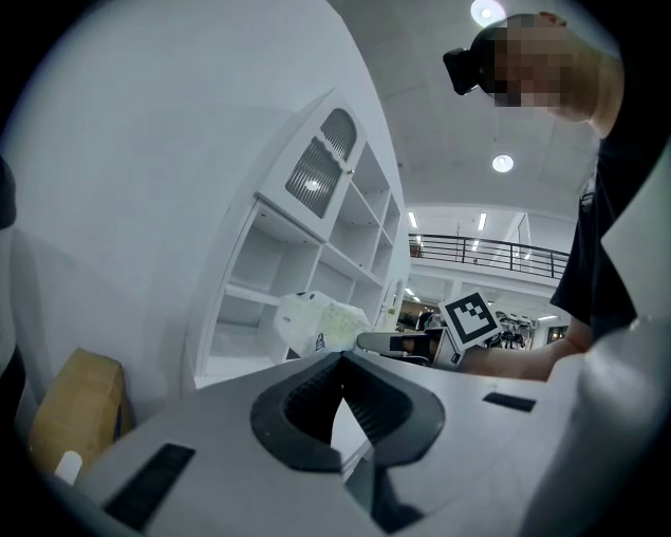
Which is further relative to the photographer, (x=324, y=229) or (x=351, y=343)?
(x=324, y=229)

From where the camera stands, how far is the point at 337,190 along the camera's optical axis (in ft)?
1.931

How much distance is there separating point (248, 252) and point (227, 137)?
1.341ft

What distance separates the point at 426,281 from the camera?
463.3 cm

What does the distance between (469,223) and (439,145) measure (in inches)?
107.26

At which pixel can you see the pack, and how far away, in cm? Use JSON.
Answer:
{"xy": [313, 321], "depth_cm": 19.0}

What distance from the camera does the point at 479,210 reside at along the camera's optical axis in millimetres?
4024

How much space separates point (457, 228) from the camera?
15.134ft

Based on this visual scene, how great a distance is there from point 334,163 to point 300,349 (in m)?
0.632

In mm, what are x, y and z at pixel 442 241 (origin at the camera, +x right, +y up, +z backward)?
(3554, 907, -4695)

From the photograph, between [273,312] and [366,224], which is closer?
[273,312]

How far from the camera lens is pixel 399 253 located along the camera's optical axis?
2.011m

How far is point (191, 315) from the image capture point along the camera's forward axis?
0.952ft

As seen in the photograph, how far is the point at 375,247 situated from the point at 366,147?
0.580 m

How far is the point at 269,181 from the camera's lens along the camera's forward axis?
379 mm

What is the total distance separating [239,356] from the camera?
473 millimetres

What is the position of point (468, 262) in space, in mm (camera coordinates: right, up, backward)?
(3861, 176, -3830)

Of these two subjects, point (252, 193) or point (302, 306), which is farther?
point (252, 193)
